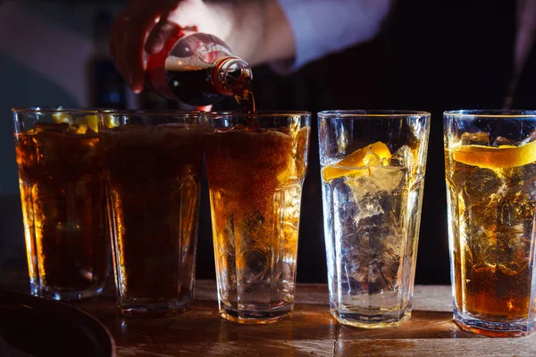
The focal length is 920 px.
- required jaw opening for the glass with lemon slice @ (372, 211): 0.07 metres
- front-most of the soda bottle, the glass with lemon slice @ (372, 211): the glass with lemon slice
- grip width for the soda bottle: 0.06 metres
